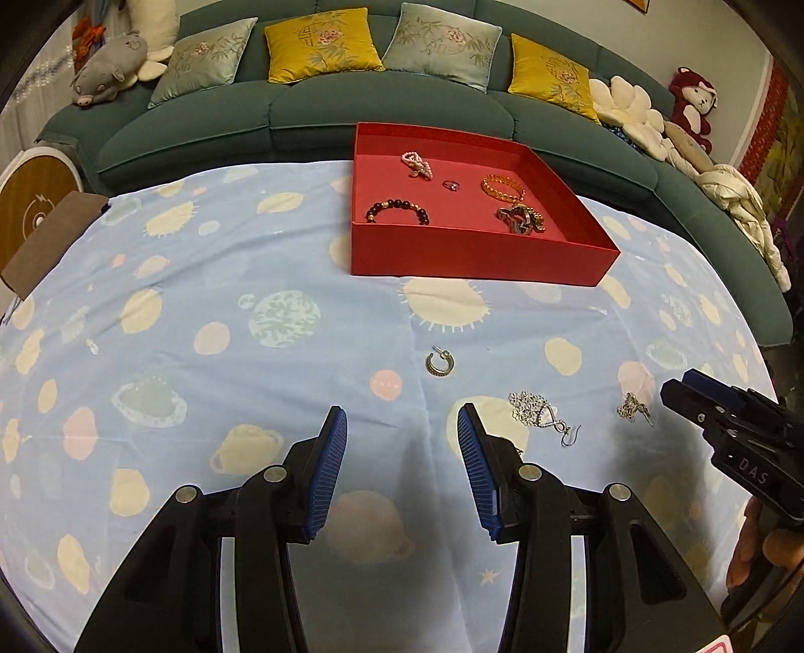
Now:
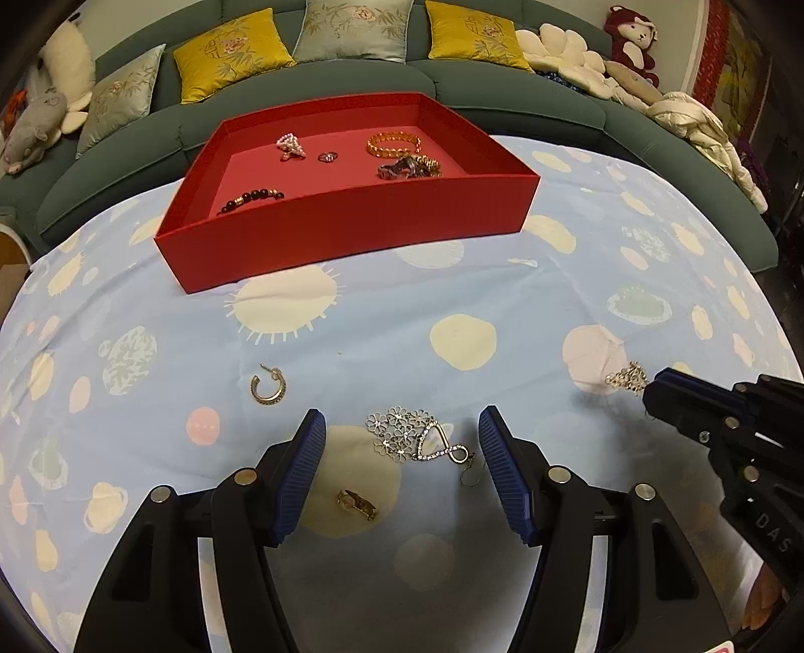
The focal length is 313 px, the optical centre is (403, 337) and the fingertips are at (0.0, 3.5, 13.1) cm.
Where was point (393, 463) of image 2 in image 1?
[523, 426]
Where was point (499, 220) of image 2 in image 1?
[586, 277]
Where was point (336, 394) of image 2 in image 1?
[488, 376]
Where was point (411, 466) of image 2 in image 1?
[534, 429]
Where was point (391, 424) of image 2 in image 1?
[523, 401]
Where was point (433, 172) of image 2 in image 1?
[538, 224]
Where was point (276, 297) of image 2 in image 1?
[441, 298]
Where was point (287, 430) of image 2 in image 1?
[456, 395]
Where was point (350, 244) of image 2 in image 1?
[487, 271]
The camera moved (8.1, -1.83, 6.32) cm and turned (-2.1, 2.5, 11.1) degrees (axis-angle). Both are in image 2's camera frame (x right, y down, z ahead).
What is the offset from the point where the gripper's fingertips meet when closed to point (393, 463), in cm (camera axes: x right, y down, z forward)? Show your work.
In image 1: (523, 426)
Lens distortion: too large to triangulate
Depth by eye ≈ 12.2 cm
Right of the camera ≈ -0.4 cm
Down from the camera ≈ 5.2 cm
From the fingertips = (right, down, depth) - fingertips = (-0.4, 5.2, 12.2) - (0.0, 3.5, 13.1) = (-0.4, 1.7, -0.9) cm
Would the fingertips close on that exact spot? maybe
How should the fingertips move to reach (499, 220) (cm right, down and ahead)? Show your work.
In image 1: (586, 277)
Lens distortion: too large to triangulate
Depth by eye ≈ 19.6 cm
Right of the camera ≈ 6.6 cm
Down from the camera ≈ -8.0 cm
From the fingertips = (right, down, depth) - fingertips = (6.6, -8.0, 19.6) - (0.0, 3.5, 13.1) = (6.6, -11.5, 6.5) cm
Would the fingertips close on that exact spot? no
